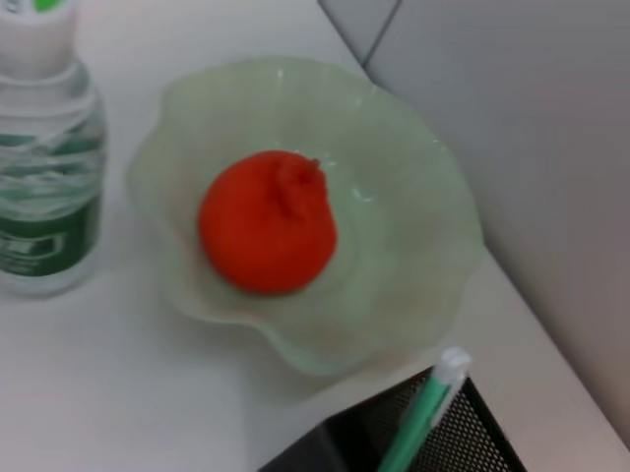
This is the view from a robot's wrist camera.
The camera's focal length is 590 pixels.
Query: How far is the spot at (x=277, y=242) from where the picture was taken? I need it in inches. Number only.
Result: 13.0
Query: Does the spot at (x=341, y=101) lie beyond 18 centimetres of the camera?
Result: yes
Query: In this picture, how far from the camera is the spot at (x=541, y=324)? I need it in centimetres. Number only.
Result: 43.8
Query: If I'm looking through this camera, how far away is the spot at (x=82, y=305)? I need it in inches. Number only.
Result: 12.9
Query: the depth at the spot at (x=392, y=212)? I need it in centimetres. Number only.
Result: 41.3
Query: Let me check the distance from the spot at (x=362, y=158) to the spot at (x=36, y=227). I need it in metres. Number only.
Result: 0.228
